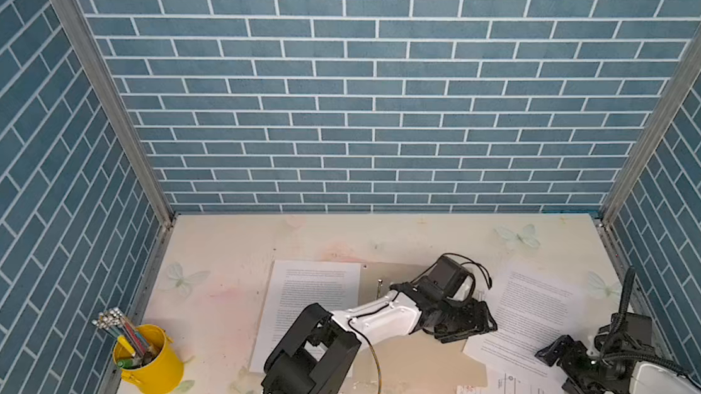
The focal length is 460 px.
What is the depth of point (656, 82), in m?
0.99
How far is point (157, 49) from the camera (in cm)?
93.3
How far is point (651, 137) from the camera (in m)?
1.08
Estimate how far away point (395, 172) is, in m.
1.17
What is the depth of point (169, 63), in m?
0.96
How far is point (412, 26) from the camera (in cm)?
89.8
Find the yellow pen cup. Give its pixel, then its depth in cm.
(146, 356), 83.9 cm
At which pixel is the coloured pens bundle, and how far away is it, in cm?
(114, 320), 82.8 cm
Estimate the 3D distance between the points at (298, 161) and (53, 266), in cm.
56.1
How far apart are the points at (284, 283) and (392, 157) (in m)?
0.40
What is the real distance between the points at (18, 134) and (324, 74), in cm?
55.6
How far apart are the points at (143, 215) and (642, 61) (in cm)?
120.1
